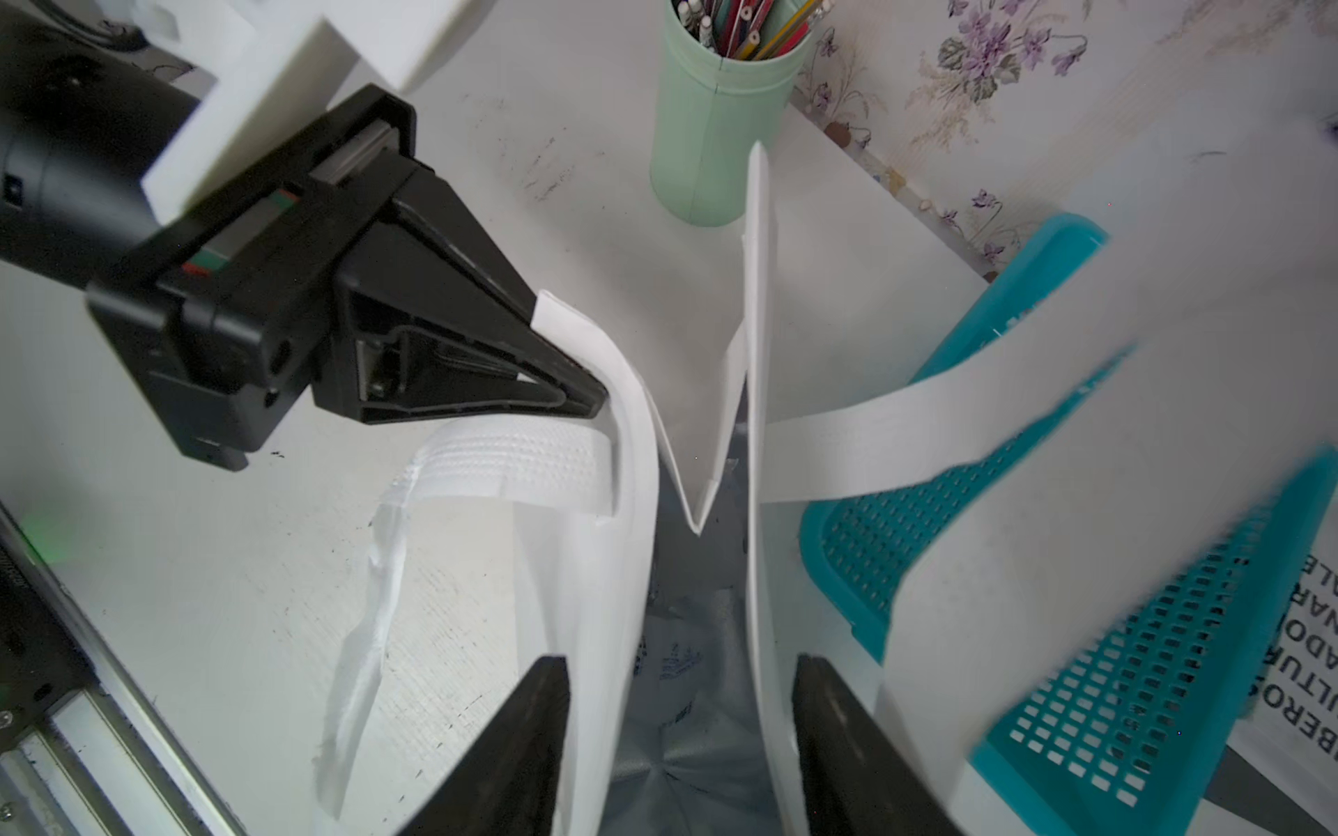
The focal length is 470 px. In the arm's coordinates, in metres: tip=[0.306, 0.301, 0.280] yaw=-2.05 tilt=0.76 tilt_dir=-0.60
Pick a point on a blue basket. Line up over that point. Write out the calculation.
Blue basket: pixel (1103, 753)
Spot straight below the gripper: (634, 595)
Error right in the image: about 0.299 m
Error up in the image: about -0.083 m
Image right, in the arm's axes = (cos(yaw), sin(yaw)) = (cos(-2.05), sin(-2.05)) = (-0.461, -0.887)
Image up, in the arm's axes = (-sin(yaw), cos(yaw)) = (0.887, -0.461)
Move = error right * image right + error up * image up = 0.299 * (-0.461, -0.887) + (-0.083) * (0.887, -0.461) = (-0.211, -0.227) m
New position = tip + move = (0.306, 0.301) + (-0.211, -0.227) = (0.095, 0.074) m
Length of the move = sqrt((-0.211)^2 + (-0.227)^2) = 0.310 m
Already lined up (within 0.02 m)? 0.310 >= 0.02, so no
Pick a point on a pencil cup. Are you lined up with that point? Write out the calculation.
Pencil cup: pixel (722, 99)
Spot straight below the gripper: (634, 595)
Error right in the image: about 0.044 m
Error up in the image: about 0.305 m
Image right, in the arm's axes = (cos(yaw), sin(yaw)) = (cos(-2.05), sin(-2.05)) = (-0.461, -0.887)
Image up, in the arm's axes = (-sin(yaw), cos(yaw)) = (0.887, -0.461)
Move = error right * image right + error up * image up = 0.044 * (-0.461, -0.887) + 0.305 * (0.887, -0.461) = (0.250, -0.180) m
New position = tip + move = (0.306, 0.301) + (0.250, -0.180) = (0.556, 0.121) m
Length of the move = sqrt(0.250^2 + (-0.180)^2) = 0.308 m
Lined up (within 0.02 m)? 0.308 >= 0.02, so no
